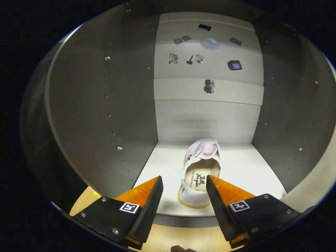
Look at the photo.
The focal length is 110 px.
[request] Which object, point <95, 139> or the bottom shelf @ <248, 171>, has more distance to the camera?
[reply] the bottom shelf @ <248, 171>
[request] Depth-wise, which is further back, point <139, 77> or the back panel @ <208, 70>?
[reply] the back panel @ <208, 70>
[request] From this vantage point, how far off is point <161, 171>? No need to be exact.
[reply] 24 cm
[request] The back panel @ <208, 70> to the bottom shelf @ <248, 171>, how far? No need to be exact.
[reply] 32 cm
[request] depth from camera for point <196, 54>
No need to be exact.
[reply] 26 cm
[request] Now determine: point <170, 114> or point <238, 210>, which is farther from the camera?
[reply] point <170, 114>
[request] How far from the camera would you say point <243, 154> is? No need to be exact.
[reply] 26 cm
